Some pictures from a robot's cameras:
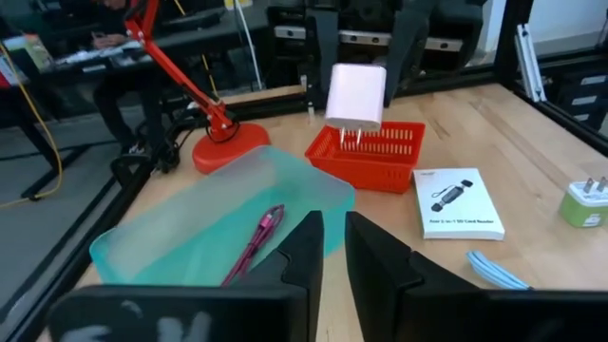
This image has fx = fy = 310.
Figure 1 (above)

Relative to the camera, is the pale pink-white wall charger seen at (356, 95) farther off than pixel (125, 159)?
no
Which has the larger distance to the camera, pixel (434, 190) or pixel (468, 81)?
pixel (468, 81)
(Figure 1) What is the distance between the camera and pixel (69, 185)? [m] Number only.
2.186
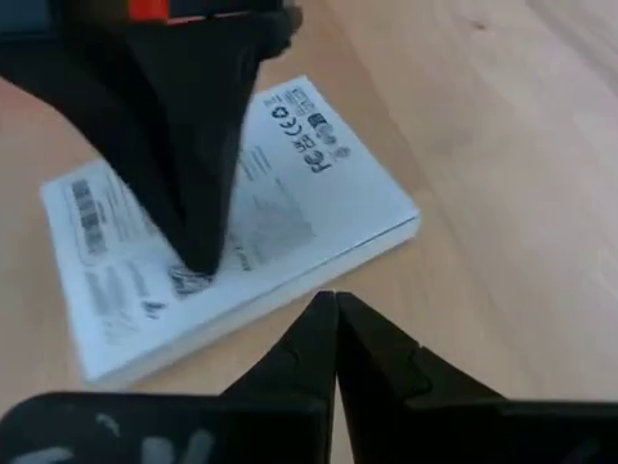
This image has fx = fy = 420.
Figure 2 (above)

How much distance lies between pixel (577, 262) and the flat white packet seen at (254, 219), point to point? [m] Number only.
0.112
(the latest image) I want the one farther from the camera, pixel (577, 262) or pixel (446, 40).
pixel (446, 40)
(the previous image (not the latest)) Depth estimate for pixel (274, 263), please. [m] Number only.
0.068
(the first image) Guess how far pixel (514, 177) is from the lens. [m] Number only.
0.417
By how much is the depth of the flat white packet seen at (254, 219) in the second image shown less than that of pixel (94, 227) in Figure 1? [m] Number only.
0.287
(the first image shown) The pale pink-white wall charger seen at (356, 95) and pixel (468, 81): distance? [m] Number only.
0.560
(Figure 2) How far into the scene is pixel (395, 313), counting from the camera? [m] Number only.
0.139
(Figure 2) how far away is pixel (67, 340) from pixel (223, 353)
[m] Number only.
0.056
